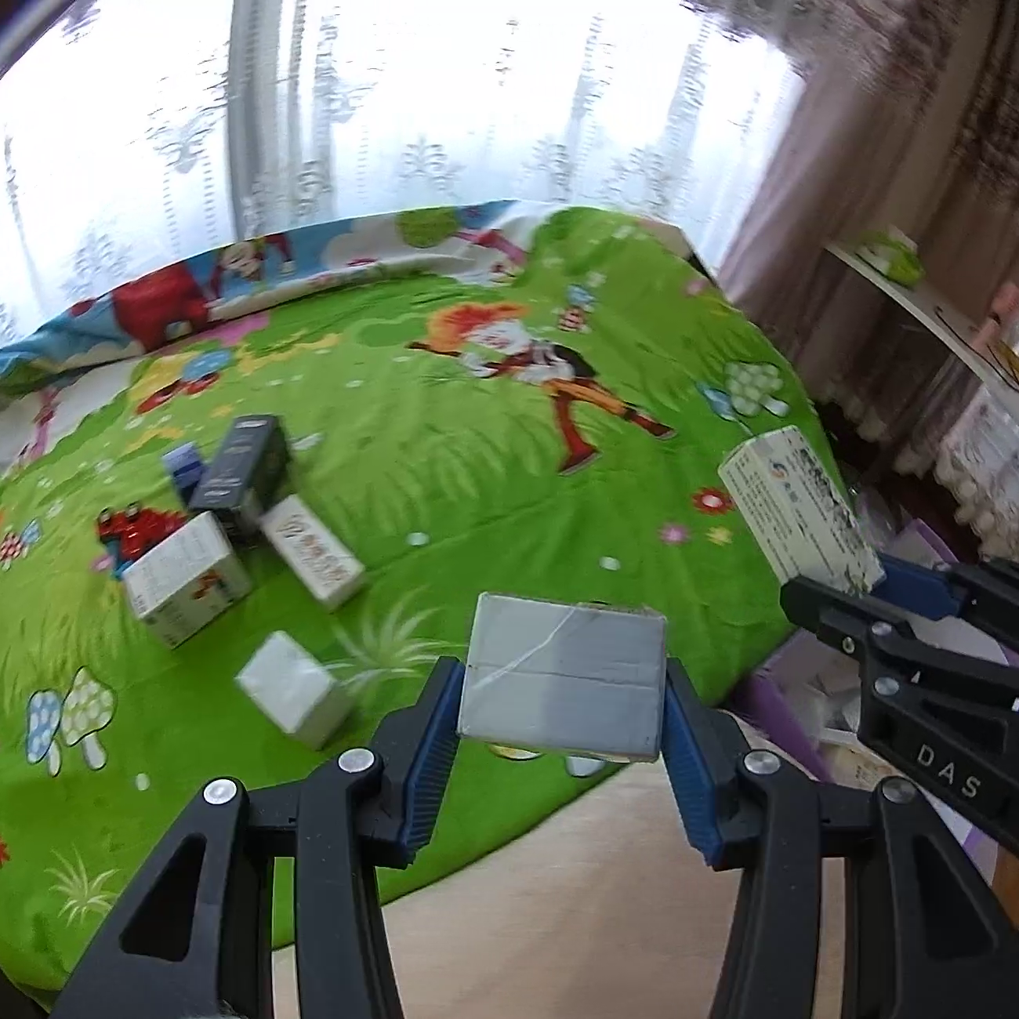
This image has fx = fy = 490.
> Looking at the small grey box at (553, 677), how wide is it?
Around 4.3 centimeters
> In this picture, how far from the camera is the black box at (244, 476)?
Around 24.6 centimeters
> How long would a straight line from the black box at (244, 476) to the green cartoon bedspread at (509, 397) be?
Around 21.6 centimeters
